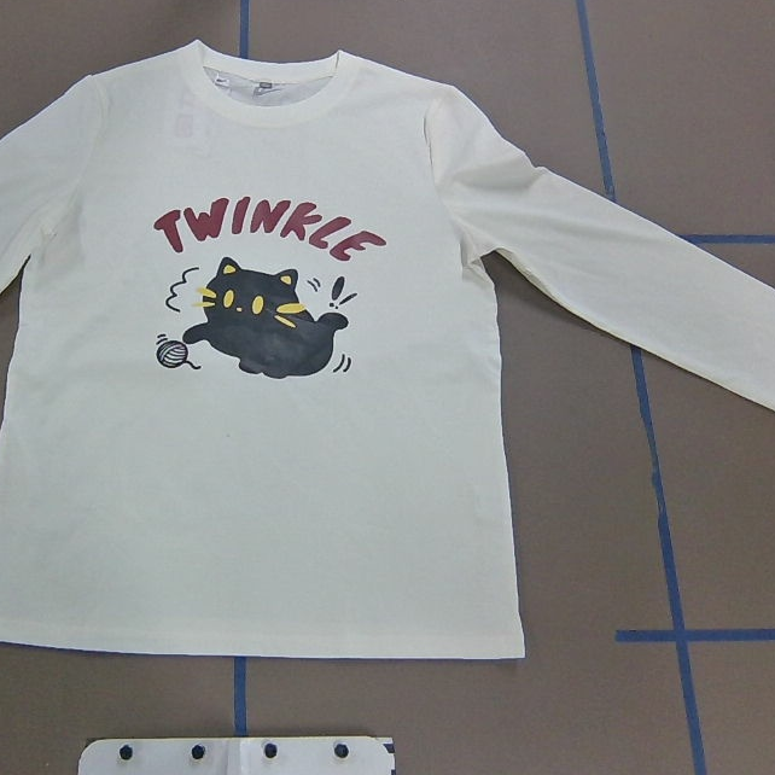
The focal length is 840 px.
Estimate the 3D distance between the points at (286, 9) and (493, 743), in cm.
81.8
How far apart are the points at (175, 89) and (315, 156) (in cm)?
18.0
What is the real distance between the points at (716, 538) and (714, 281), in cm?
27.0
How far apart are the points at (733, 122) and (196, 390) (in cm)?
68.1
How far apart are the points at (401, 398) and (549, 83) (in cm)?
43.1
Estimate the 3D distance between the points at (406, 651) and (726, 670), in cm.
28.7
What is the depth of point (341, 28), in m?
1.001
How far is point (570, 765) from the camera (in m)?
0.724
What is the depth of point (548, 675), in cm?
75.0
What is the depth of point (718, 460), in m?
0.821
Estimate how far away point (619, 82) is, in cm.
97.9
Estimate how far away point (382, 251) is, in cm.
89.5
